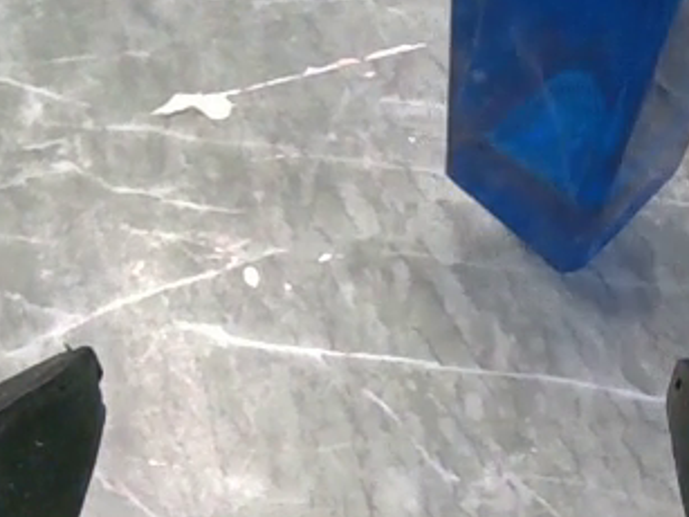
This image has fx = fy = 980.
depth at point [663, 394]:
32.4 centimetres
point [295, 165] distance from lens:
39.0 centimetres
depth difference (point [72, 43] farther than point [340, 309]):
7.7 centimetres
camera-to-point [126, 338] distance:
37.5 centimetres
